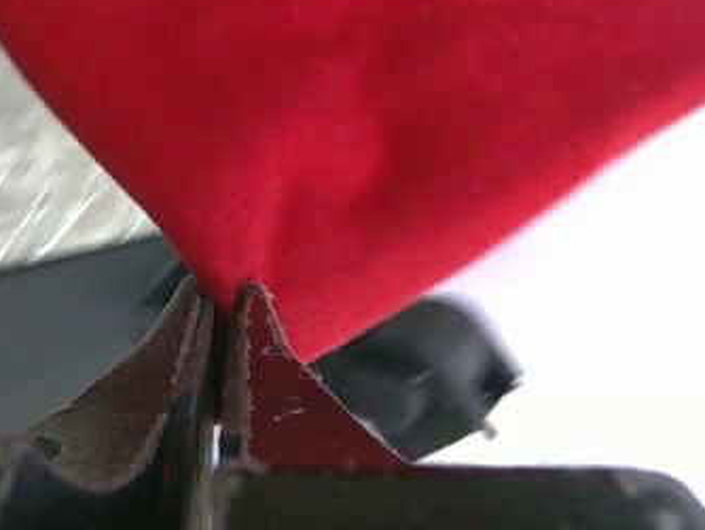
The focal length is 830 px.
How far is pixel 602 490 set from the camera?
0.114 feet

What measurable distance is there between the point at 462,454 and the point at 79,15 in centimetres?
34.6

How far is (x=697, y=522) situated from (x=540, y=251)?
2.300ft

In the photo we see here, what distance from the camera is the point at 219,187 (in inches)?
6.09

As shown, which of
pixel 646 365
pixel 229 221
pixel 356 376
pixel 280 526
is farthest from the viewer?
pixel 646 365

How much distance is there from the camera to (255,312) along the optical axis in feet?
0.41

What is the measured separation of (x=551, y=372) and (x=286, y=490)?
2.378 ft

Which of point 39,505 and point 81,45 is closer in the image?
point 39,505

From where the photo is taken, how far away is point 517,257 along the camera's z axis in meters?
0.73

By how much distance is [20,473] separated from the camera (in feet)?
0.12

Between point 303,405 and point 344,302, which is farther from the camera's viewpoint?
point 344,302

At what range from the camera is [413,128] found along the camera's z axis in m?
0.19

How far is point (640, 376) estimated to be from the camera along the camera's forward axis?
0.70 meters

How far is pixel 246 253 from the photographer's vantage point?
0.487 feet

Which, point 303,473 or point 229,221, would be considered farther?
point 229,221

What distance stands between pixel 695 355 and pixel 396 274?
0.57m

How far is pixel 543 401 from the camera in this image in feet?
2.43

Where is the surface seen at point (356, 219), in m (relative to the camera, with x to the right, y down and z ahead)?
(0.001, -0.010, 0.174)

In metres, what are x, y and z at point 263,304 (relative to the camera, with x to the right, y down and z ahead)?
(-0.014, 0.006, 0.130)

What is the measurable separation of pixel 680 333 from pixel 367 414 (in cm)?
35.9

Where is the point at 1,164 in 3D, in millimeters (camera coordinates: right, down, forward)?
(-110, -31, 248)

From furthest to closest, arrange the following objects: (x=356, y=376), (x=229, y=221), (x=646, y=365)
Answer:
(x=646, y=365), (x=356, y=376), (x=229, y=221)

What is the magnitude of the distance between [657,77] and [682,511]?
21.6cm
